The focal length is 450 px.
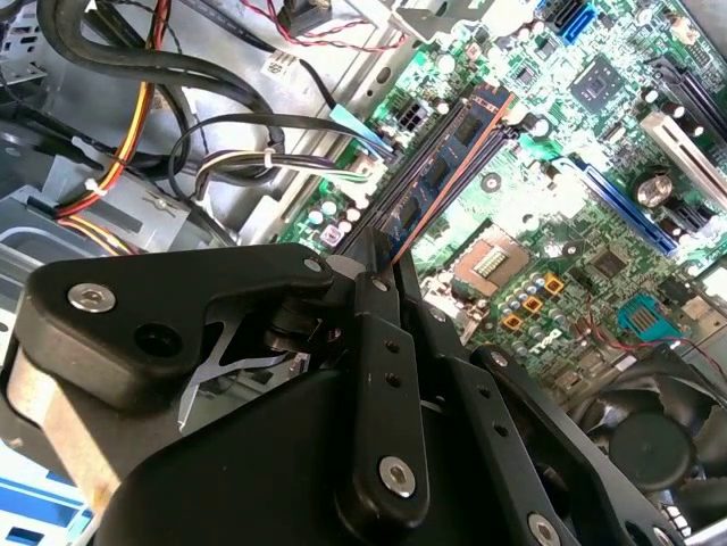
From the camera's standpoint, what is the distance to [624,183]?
0.877 ft

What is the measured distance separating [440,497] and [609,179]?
255 mm

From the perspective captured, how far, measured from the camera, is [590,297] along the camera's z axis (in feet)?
1.02

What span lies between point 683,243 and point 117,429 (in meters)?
0.33

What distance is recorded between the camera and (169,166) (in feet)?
0.70

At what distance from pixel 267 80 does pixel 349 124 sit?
0.06 m

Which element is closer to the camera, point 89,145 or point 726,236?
point 89,145

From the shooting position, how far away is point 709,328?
286 millimetres

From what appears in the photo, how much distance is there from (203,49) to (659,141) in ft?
0.83

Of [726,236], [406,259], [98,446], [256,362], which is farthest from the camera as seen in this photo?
[726,236]

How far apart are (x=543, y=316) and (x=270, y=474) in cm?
29.2

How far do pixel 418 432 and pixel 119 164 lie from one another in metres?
0.18

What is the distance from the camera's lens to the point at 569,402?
1.126ft

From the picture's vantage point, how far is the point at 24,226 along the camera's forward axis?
0.812ft

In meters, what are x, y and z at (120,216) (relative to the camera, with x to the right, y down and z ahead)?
(-0.117, -0.027, 0.216)

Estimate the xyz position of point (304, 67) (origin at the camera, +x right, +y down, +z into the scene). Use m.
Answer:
(-0.029, -0.104, 0.228)

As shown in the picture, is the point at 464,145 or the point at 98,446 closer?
the point at 98,446

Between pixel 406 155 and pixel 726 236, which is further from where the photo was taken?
pixel 726 236

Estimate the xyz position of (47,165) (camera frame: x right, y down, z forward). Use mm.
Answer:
(-148, -50, 208)

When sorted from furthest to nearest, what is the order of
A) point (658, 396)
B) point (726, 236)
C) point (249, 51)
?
point (726, 236) > point (658, 396) > point (249, 51)

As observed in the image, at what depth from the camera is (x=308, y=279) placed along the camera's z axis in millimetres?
104

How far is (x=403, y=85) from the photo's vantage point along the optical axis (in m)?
0.23

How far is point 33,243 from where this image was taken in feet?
0.81
